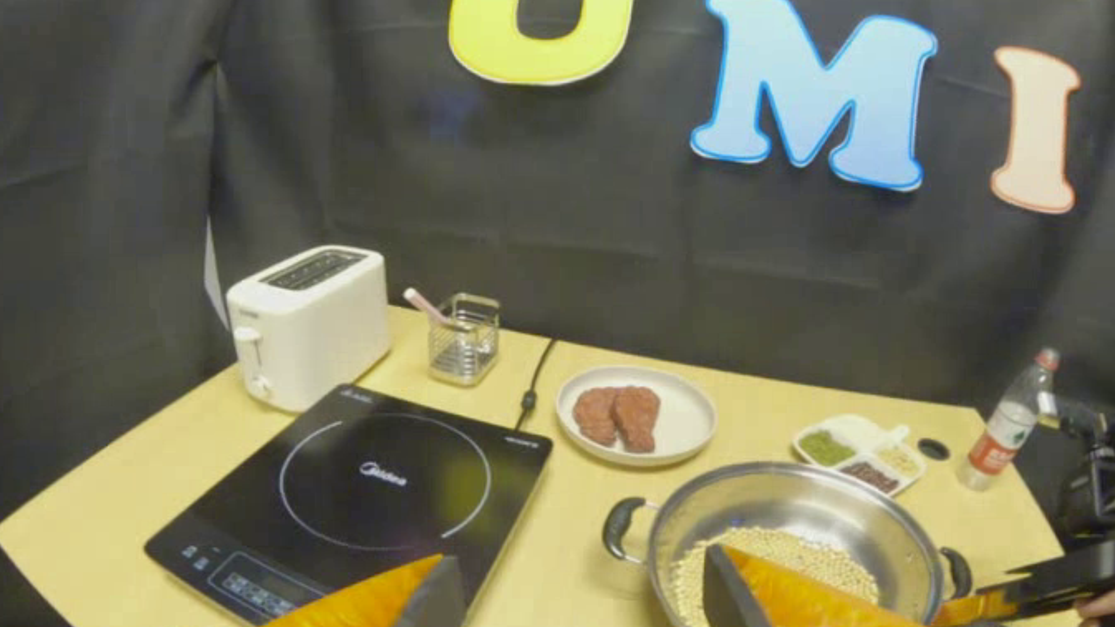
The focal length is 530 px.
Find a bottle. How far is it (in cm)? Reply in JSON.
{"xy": [1009, 423], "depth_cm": 51.7}
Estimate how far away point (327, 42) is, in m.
0.784
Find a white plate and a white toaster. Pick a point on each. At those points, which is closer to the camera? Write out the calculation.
White plate: pixel (686, 423), depth ~ 67.8 cm
White toaster: pixel (310, 304), depth ~ 57.0 cm
Depths: 57.0 < 67.8
Answer: white toaster
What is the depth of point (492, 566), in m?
0.383
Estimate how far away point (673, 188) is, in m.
0.787
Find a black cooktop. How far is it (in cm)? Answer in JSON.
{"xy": [383, 481], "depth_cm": 45.5}
